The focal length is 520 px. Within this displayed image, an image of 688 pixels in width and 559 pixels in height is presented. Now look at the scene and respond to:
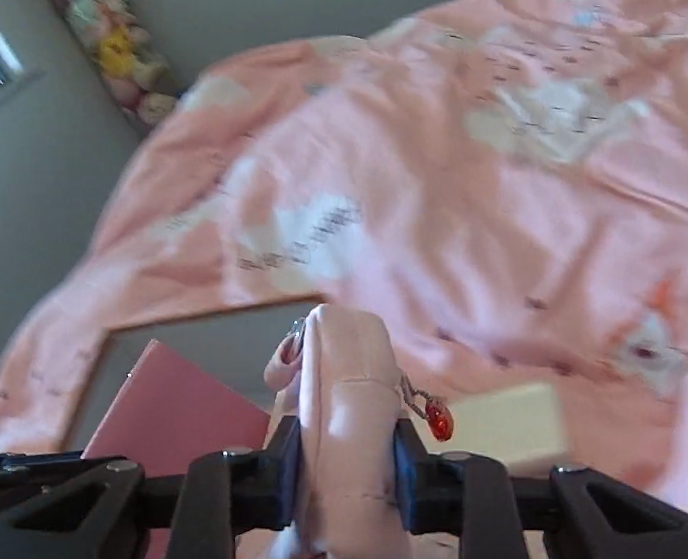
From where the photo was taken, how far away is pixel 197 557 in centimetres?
6.1

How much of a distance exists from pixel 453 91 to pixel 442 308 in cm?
32.8

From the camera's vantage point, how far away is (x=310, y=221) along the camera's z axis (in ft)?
1.969

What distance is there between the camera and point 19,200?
5.203 ft

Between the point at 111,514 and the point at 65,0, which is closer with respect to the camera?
the point at 111,514

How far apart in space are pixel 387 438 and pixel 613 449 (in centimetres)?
26.8

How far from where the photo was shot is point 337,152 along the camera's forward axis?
61.6 cm

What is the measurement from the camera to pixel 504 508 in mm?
75

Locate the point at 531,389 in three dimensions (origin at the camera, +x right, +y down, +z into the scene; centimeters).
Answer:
(13.0, 7.6, 34.7)

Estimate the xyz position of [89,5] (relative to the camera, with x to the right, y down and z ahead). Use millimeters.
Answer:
(-1017, -1111, 1749)

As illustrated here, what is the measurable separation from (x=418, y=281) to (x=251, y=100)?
2.148ft

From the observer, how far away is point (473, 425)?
348mm

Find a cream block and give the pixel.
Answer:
(513,423)

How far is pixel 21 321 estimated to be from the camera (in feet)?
5.021

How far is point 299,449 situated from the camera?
0.385ft

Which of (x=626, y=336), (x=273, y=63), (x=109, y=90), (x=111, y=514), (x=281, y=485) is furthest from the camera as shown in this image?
(x=109, y=90)

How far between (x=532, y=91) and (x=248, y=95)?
1.878 ft

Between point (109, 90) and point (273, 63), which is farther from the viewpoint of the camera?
point (109, 90)
